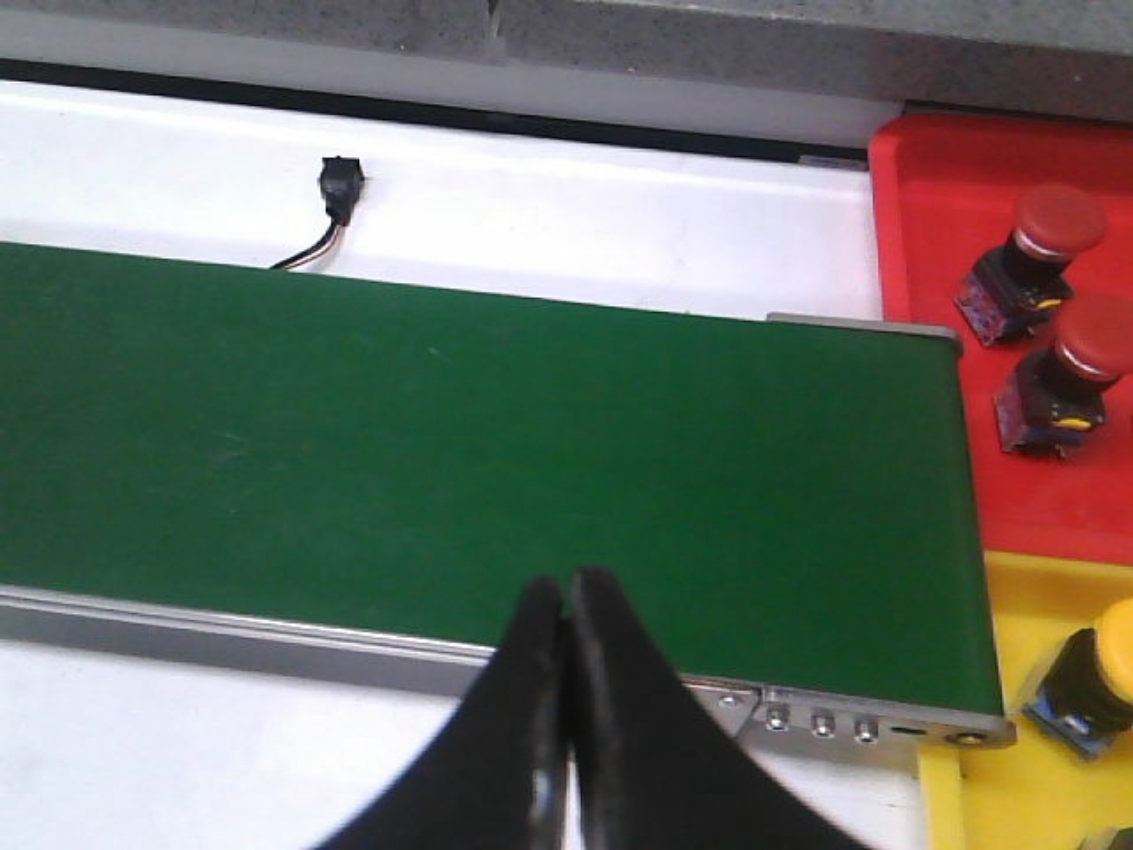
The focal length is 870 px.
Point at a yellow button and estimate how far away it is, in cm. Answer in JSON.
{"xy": [1116, 624], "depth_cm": 28.6}
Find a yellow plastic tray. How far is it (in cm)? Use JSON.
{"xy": [1029, 795], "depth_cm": 32.6}
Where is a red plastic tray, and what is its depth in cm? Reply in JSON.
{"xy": [949, 176], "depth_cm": 48.5}
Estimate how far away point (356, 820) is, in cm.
6.6
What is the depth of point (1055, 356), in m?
0.356
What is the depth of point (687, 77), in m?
0.456
